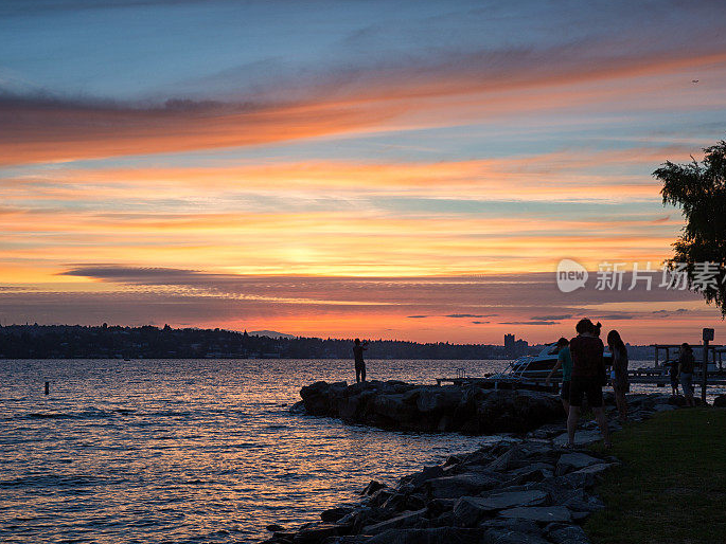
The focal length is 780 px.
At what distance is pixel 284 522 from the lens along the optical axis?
58.1 ft

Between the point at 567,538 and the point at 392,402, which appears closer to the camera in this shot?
the point at 567,538

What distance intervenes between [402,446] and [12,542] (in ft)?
66.5

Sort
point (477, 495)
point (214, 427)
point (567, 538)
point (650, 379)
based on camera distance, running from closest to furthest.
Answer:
point (567, 538), point (477, 495), point (214, 427), point (650, 379)

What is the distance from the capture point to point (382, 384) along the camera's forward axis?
2012 inches

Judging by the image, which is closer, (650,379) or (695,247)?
(695,247)

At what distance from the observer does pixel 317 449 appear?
32.7 metres

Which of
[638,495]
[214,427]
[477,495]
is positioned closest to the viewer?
[638,495]

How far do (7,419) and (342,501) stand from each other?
3753 centimetres

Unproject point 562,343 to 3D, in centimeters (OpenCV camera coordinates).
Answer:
(578, 208, 2247)

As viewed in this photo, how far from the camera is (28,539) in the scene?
1656cm

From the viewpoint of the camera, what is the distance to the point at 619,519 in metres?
10.2

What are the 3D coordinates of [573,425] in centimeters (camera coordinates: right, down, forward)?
(443, 324, 1627)

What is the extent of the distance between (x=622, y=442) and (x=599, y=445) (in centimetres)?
88

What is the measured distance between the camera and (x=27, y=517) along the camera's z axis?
18975 millimetres

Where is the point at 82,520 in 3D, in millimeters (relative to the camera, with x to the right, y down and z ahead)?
(-6665, 5900, 18435)

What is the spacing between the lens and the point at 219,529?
17102 mm

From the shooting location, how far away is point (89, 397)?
77.9m

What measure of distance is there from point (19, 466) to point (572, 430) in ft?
69.0

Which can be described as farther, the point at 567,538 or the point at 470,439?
the point at 470,439

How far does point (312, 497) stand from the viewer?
20.9 meters

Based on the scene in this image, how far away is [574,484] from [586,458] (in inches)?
92.8

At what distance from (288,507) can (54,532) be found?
5.51 metres
